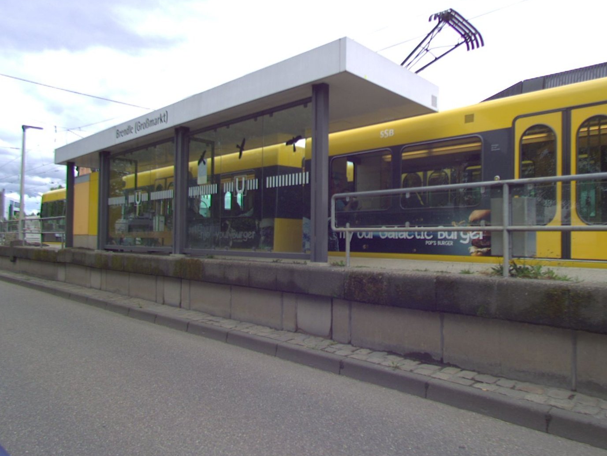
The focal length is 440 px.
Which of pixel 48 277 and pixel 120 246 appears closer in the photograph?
pixel 120 246

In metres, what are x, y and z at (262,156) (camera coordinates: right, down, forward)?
(-0.93, -1.64, 10.39)

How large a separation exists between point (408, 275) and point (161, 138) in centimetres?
656

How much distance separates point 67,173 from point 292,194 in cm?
658

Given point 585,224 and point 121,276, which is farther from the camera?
point 121,276

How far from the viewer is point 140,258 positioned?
876cm

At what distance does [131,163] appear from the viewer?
11.2 meters

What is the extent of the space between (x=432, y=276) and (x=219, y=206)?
413 cm

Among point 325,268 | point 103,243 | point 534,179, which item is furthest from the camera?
point 103,243

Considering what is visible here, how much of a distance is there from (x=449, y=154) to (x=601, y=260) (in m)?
4.34

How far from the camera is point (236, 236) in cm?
1094

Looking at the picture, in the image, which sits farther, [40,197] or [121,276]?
[40,197]

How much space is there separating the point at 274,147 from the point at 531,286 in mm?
7413

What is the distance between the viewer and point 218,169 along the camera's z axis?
11732 mm

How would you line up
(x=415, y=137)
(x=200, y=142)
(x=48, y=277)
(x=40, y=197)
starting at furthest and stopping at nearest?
(x=40, y=197) > (x=48, y=277) > (x=200, y=142) > (x=415, y=137)

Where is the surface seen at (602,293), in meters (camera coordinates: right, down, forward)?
(2.30, 0.49, 3.24)

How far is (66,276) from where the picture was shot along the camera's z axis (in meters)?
12.0

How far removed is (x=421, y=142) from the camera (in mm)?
7322

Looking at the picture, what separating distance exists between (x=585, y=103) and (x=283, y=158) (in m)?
6.16

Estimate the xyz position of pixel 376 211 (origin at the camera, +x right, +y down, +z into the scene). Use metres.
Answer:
(1.34, -0.30, 7.95)

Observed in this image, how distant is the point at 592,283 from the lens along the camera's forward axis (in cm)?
344

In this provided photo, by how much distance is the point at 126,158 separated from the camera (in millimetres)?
11328

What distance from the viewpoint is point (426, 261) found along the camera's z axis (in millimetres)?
6828
